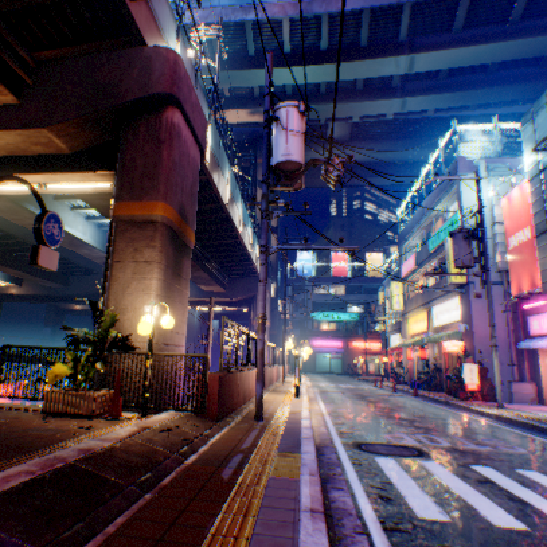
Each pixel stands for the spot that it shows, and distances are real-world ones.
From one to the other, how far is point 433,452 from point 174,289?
6918 mm

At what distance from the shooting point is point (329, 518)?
468 centimetres

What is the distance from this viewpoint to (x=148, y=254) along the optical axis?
33.9ft

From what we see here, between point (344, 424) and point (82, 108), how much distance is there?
10952 mm

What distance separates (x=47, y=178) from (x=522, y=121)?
2015 cm

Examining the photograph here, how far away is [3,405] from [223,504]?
675 centimetres

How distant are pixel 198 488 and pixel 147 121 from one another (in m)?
9.30

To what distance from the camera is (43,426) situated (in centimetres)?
652

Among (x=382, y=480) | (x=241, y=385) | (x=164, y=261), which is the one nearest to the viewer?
(x=382, y=480)

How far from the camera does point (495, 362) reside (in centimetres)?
1844

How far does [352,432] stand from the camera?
10841 millimetres

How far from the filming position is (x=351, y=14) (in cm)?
2970

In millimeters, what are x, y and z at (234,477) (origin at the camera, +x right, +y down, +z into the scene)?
(-494, 2395, 5175)

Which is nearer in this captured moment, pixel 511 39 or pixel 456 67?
pixel 511 39

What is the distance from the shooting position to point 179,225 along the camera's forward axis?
453 inches

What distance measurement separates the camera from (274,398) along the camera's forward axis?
1639 centimetres

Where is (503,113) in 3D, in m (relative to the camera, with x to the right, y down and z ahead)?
(21.99, -15.69, 43.93)

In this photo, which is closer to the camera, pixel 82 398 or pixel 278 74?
pixel 82 398

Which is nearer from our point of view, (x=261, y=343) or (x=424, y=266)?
(x=261, y=343)

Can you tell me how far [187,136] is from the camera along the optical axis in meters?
12.2

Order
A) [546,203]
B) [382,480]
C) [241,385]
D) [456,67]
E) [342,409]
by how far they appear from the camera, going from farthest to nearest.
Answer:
[456,67]
[546,203]
[342,409]
[241,385]
[382,480]

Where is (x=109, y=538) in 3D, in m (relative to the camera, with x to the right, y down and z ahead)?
(-1.26, 1.99, 3.23)

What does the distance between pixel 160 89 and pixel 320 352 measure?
215 feet
